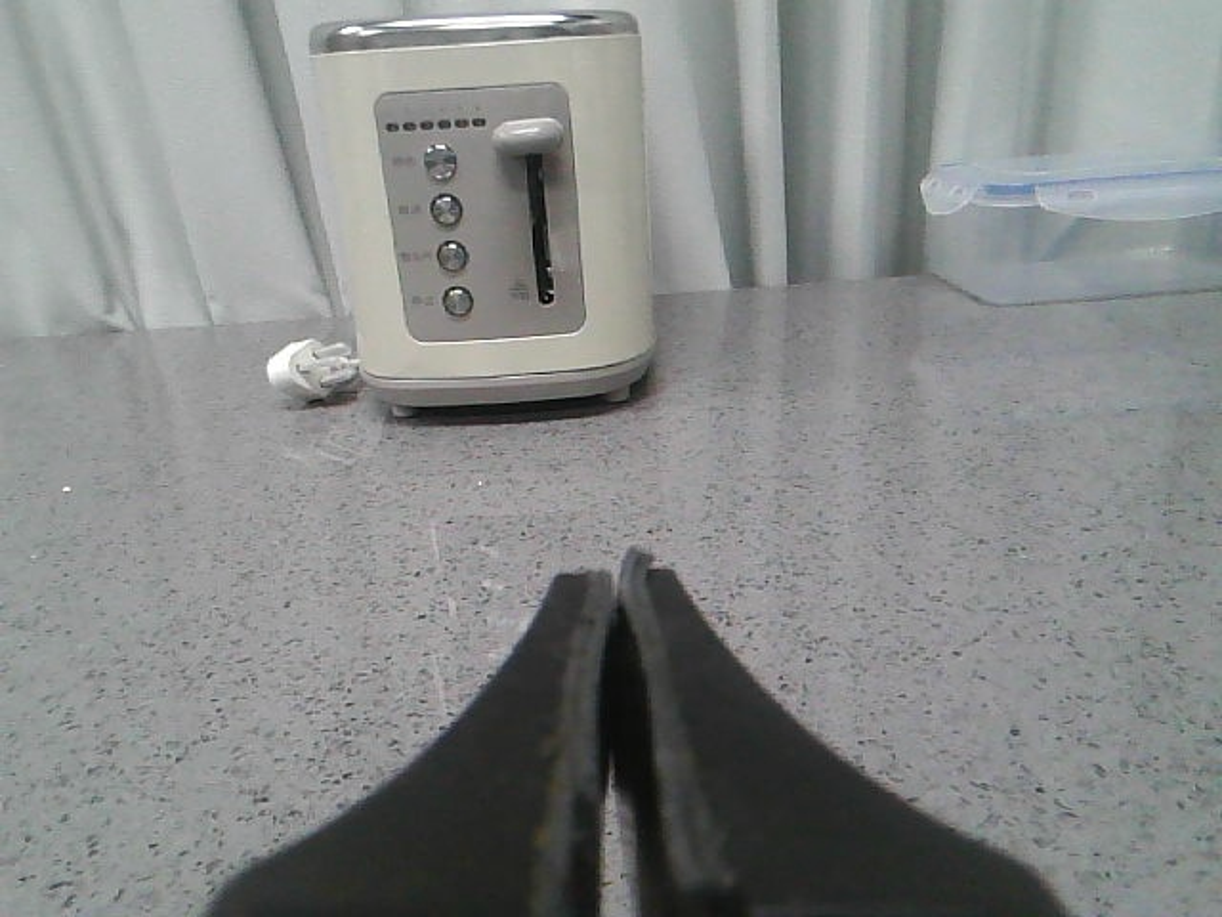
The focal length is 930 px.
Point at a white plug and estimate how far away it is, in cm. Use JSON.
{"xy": [310, 365], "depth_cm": 48.4}
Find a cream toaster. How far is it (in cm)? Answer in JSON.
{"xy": [489, 213], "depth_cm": 41.0}
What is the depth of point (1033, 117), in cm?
68.9
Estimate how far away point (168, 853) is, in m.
0.214
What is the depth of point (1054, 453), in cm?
38.2
